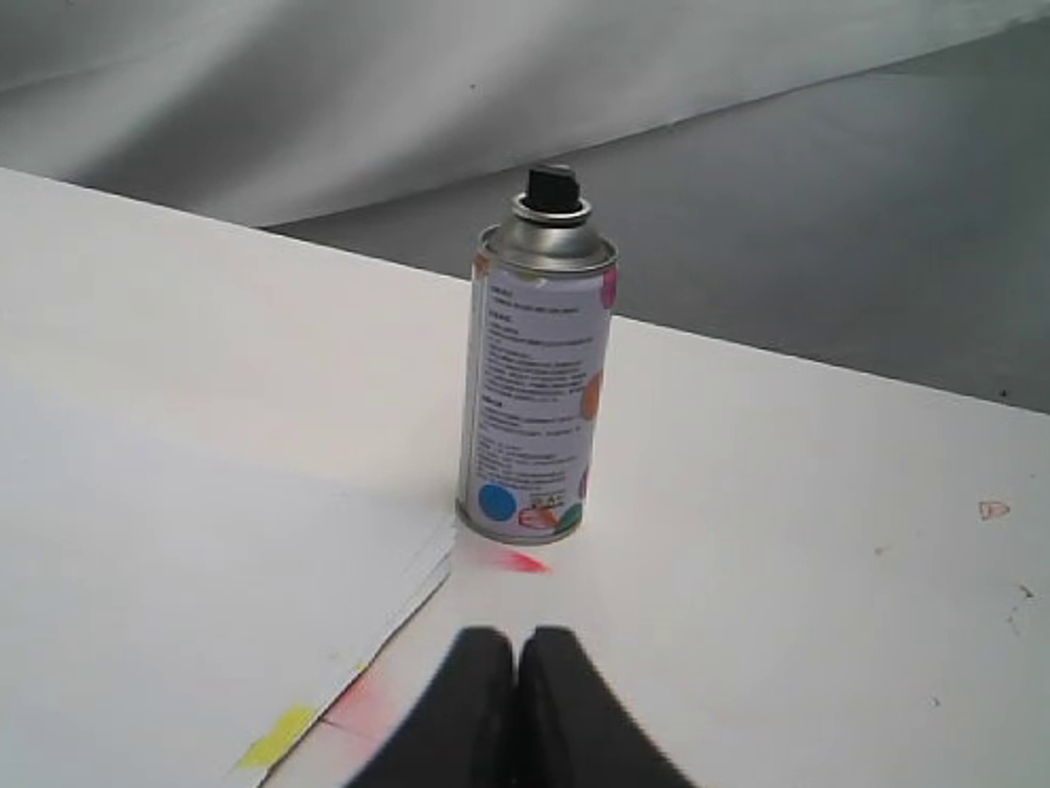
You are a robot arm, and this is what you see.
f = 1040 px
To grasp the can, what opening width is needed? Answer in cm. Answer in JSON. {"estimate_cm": 5.7}
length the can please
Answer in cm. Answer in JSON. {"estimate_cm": 16.4}
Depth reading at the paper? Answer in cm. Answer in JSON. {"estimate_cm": 40.1}
